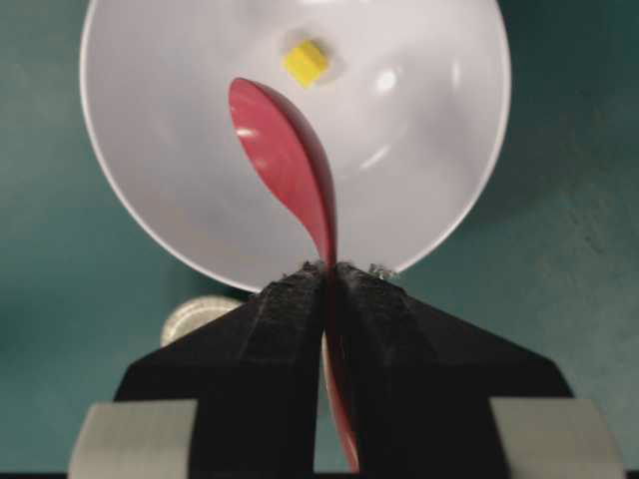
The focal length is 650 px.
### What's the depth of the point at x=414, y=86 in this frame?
From the viewpoint of this photo, the point at x=414, y=86 is 10.1 inches away.

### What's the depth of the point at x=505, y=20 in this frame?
From the viewpoint of this photo, the point at x=505, y=20 is 10.4 inches away.

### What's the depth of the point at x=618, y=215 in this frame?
From the viewpoint of this photo, the point at x=618, y=215 is 11.4 inches away.

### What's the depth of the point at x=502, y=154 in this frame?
From the viewpoint of this photo, the point at x=502, y=154 is 11.3 inches away.

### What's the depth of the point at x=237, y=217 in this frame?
From the viewpoint of this photo, the point at x=237, y=217 is 10.3 inches away.

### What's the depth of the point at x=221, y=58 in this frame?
From the viewpoint of this photo, the point at x=221, y=58 is 10.7 inches away.

